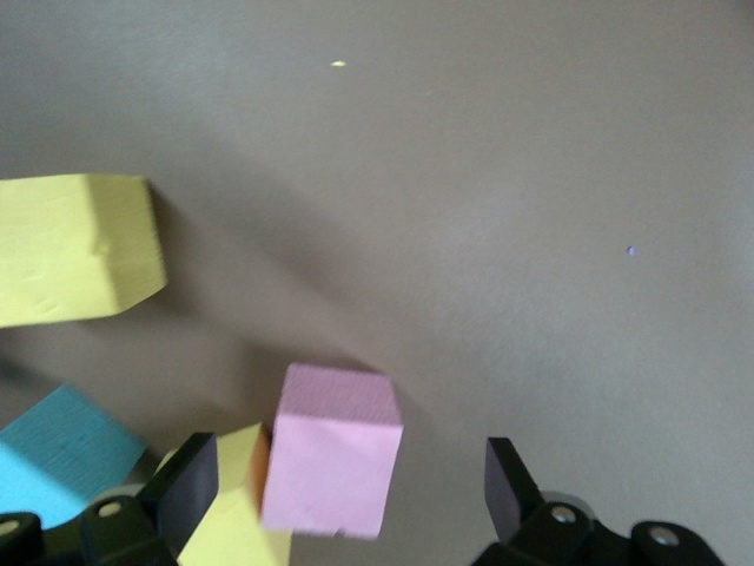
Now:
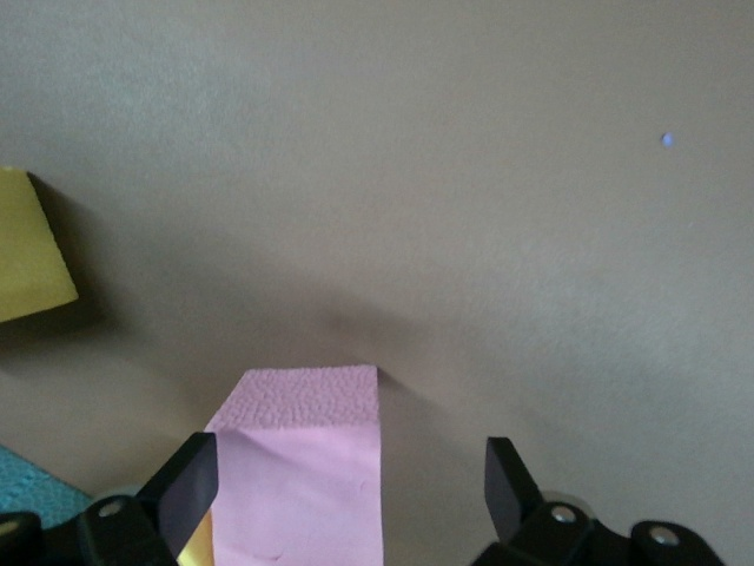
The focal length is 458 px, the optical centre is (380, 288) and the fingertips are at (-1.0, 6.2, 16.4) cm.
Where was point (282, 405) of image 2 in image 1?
[324, 400]
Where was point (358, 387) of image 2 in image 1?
[380, 394]
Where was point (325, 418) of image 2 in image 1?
[358, 416]
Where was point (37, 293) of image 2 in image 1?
[141, 277]
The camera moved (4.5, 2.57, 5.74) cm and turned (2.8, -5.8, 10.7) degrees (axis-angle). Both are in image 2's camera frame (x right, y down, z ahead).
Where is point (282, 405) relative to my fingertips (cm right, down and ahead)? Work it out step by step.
Same point in image 1: (324, 400)
Lens distortion: small
With the camera's turn undone = (324, 400) rotated by (-2.8, 5.8, -10.7) degrees = (394, 428)
Disparity in x = 394 - 282 = 112 px
Pixels from centre = 394 - 380 = 14 px
Depth = (focal length · move right - pixels from centre · move ahead) / disparity = (458 · 4.5 - 14 · 5.74) / 112 = (2061 - 80.36) / 112 = 1980.64 / 112 = 17.7 cm
Right of the camera = (x - centre x) · depth / focal length = (282 - 380) · 17.7 / 458 = -3.8 cm
Down from the camera = (y - centre y) · depth / focal length = (405 - 288) · 17.7 / 458 = 4.5 cm
Offset = (right, down, depth) - fingertips = (-3.8, 4.5, 17.7) - (-1.0, 6.2, 16.4) = (-2.8, -1.7, 1.3) cm
Is that point where the fingertips would close? maybe
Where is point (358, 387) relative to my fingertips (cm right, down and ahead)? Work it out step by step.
Same point in image 1: (380, 394)
Lens distortion: small
With the camera's turn undone = (380, 394) rotated by (-2.8, 5.8, -10.7) degrees = (449, 412)
Disparity in x = 449 - 358 = 91 px
Pixels from centre = 449 - 380 = 69 px
Depth = (focal length · move right - pixels from centre · move ahead) / disparity = (458 · 4.5 - 69 · 5.74) / 91 = (2061 - 396.06) / 91 = 1664.94 / 91 = 18.3 cm
Right of the camera = (x - centre x) · depth / focal length = (358 - 380) · 18.3 / 458 = -0.9 cm
Down from the camera = (y - centre y) · depth / focal length = (387 - 288) · 18.3 / 458 = 4.0 cm
Offset = (right, down, depth) - fingertips = (-0.9, 4.0, 18.3) - (-1.0, 6.2, 16.4) = (0.1, -2.2, 1.9) cm
Is that point where the fingertips would close? no
